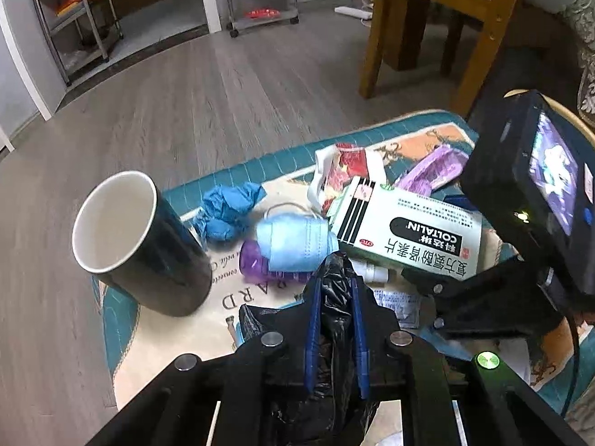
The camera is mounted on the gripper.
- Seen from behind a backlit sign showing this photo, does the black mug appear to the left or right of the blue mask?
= right
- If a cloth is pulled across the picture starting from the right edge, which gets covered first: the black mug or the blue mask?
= the blue mask
